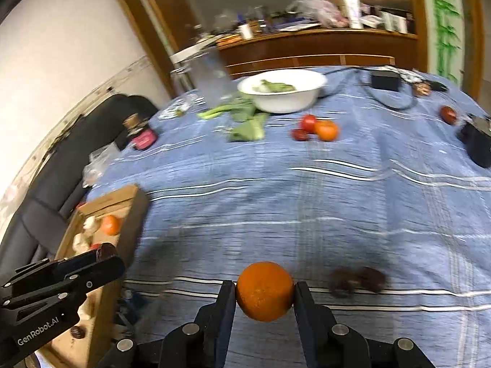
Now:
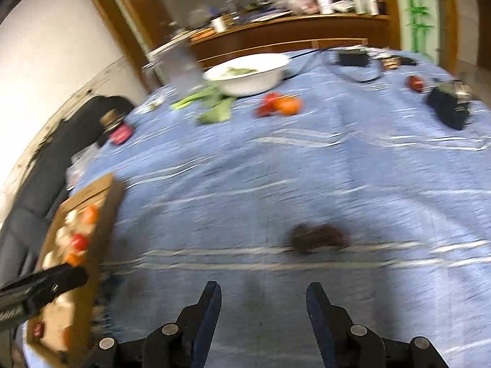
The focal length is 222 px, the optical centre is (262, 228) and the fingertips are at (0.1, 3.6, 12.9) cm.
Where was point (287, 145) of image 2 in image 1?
[327, 176]
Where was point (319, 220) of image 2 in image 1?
[359, 264]
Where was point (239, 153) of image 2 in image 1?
[277, 180]
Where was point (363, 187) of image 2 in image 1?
[401, 230]
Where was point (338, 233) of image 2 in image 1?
[376, 278]
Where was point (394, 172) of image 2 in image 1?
[429, 214]
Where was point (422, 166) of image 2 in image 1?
[454, 208]
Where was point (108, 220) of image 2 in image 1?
[132, 234]
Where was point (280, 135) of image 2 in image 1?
[319, 164]
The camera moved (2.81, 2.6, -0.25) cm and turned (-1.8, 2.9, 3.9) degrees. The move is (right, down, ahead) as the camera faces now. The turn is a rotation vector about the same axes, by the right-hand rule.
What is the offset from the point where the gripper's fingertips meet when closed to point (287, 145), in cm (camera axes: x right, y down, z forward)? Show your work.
Match in image 1: (327, 176)
Lens distortion: small
Corrected for the turn = (327, 176) rotated by (1.8, -2.9, -3.9) degrees = (312, 165)
Disparity in x = 312 − 287 = 25 px
Pixels from centre = 312 − 262 = 50 px
Depth = (focal length × move right − pixels from centre × move ahead) / disparity = (222 × 2.81 − 50 × (-0.25)) / 25 = (623.82 − (-12.5)) / 25 = 636.32 / 25 = 25.5 cm
Right of the camera ≈ 3.1 cm
Down from the camera ≈ -10.1 cm
Offset = (right, down, depth) − fingertips = (3.1, -10.1, 25.5) − (0.1, 3.6, 12.9) = (3.0, -13.7, 12.6) cm
Would closing now pinch that exact spot? no
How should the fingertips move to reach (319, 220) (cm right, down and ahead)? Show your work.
Match in image 1: (359, 264)
Lens distortion: too large to triangulate
Depth ≈ 19.2 cm
Right of the camera = (x − centre x) × depth / focal length = (319 − 262) × 19.2 / 222 = 4.9 cm
Down from the camera = (y − centre y) × depth / focal length = (220 − 228) × 19.2 / 222 = -0.7 cm
Offset = (right, down, depth) − fingertips = (4.9, -0.7, 19.2) − (0.1, 3.6, 12.9) = (4.8, -4.3, 6.3) cm
Would closing now pinch that exact spot? no
